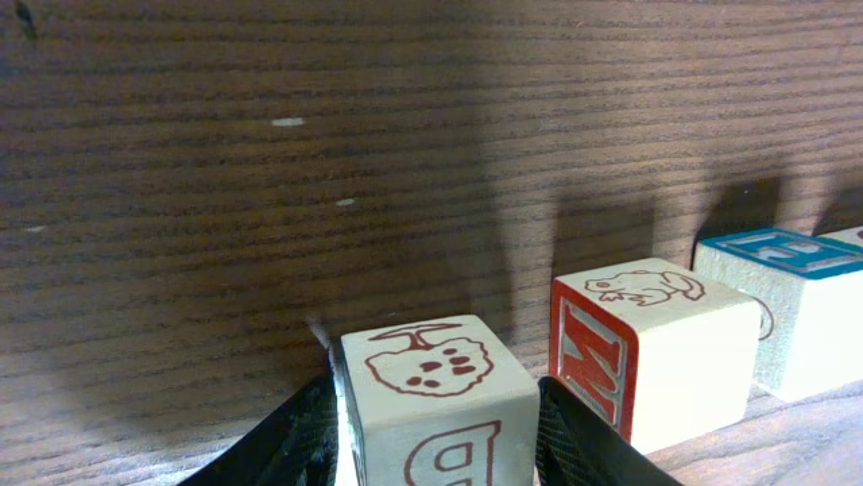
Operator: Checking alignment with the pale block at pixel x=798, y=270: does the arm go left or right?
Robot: right
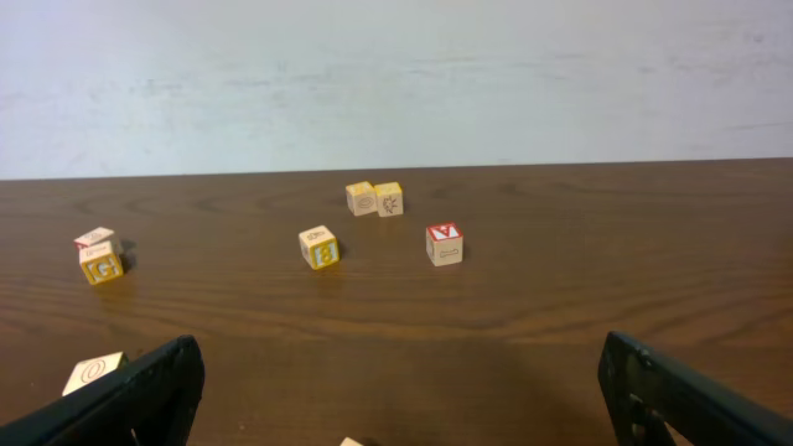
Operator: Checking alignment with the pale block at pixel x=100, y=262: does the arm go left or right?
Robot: left
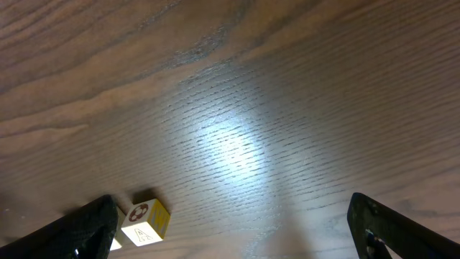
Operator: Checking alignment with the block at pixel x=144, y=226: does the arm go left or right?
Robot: left
